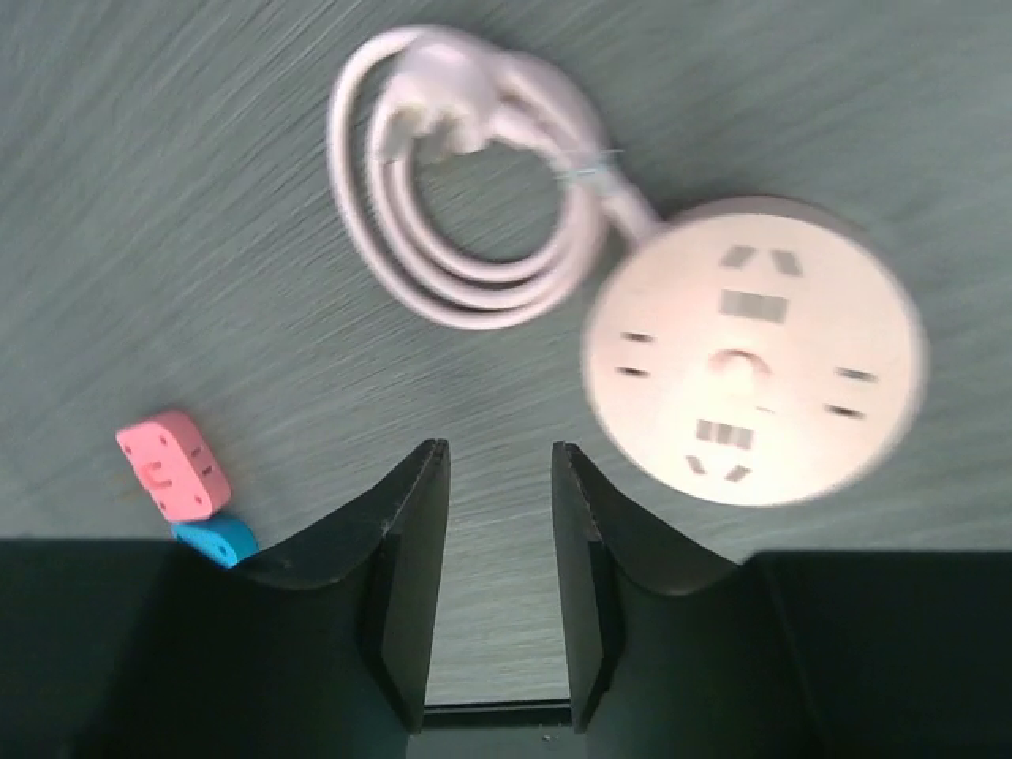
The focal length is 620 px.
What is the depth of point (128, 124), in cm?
28.2
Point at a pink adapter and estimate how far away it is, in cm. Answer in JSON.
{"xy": [177, 470], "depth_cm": 35.2}
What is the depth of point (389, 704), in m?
0.077
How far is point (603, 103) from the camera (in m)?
0.205
